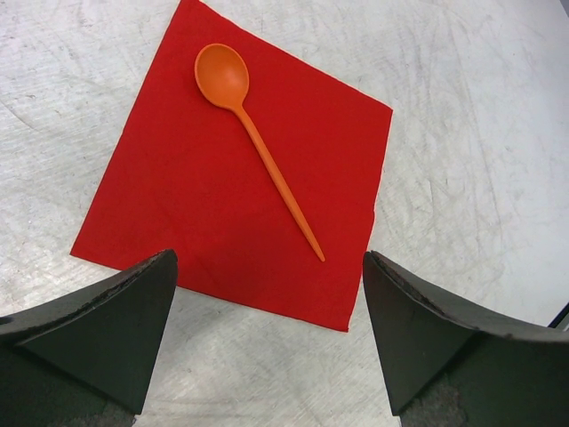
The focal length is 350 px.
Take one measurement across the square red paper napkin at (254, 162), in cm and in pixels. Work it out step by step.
True size ~ 19.9 cm
Opposite edges: (125, 125), (375, 197)
Size in the image = sqrt((375 - 125)**2 + (197 - 125)**2) = 260 px
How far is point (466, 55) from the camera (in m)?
0.375
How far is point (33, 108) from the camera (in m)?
0.215
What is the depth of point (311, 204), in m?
0.273
